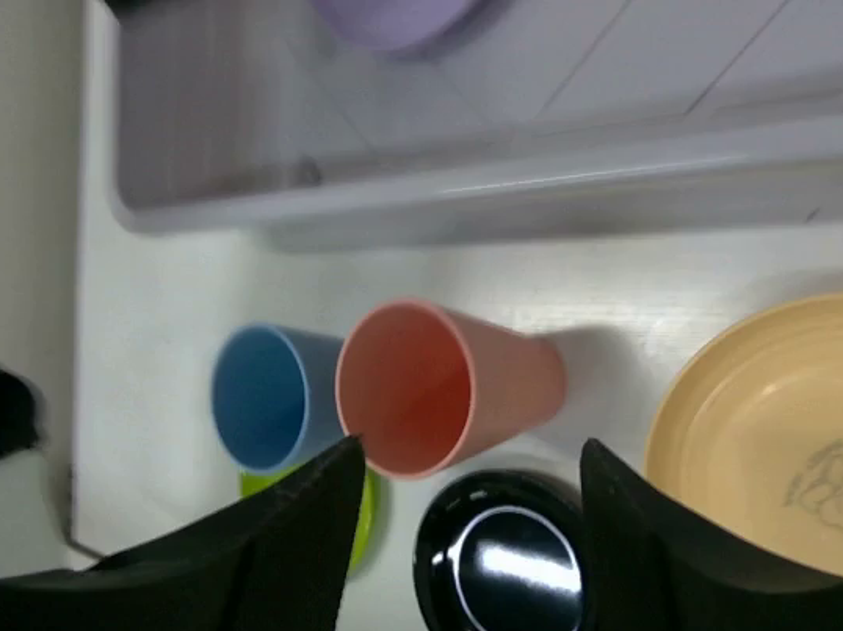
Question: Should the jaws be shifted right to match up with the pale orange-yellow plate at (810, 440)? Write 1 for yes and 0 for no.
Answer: 1

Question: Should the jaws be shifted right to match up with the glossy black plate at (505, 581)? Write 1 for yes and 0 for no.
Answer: 1

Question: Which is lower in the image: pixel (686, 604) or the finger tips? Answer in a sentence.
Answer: In the image, pixel (686, 604) appears lower than the finger tips.

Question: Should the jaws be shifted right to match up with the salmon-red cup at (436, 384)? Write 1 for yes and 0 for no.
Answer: 0

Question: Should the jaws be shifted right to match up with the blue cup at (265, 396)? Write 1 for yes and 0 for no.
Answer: 0

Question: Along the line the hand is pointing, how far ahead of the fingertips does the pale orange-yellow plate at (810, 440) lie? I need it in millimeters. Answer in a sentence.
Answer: The remaining forward travel before the fingers are even with the pale orange-yellow plate at (810, 440) is 95 mm.

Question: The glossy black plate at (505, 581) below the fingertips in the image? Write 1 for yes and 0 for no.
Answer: 1.

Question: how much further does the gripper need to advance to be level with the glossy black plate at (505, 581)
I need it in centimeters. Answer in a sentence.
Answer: The forward distance from the fingertips along the gripper's pointing direction to the glossy black plate at (505, 581) is 7 cm.

